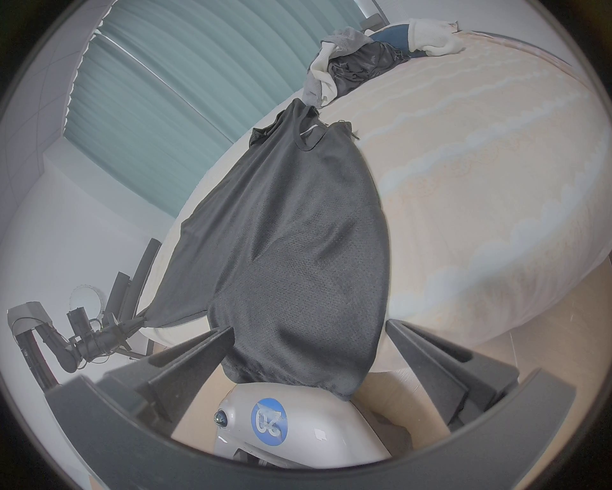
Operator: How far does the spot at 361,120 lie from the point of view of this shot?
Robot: Estimated at 18 centimeters.
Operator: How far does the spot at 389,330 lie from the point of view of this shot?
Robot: Estimated at 8 centimeters.
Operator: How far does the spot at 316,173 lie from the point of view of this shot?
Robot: Estimated at 16 centimeters.
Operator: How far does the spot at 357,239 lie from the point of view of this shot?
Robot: Estimated at 10 centimeters.
